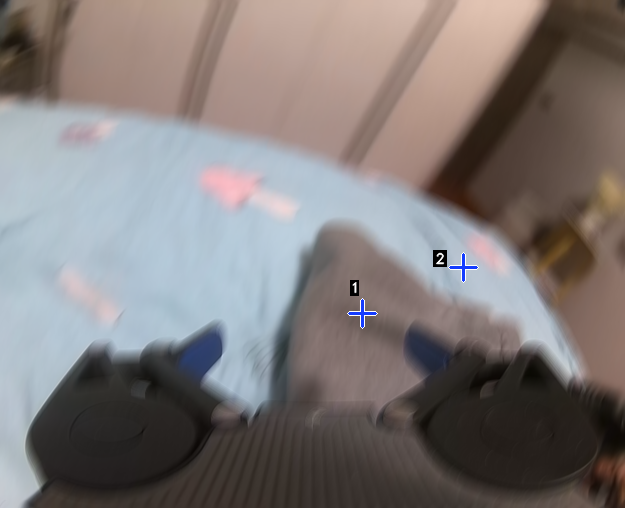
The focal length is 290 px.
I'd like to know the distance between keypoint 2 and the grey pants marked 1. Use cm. 36.1 cm
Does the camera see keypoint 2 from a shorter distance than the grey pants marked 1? no
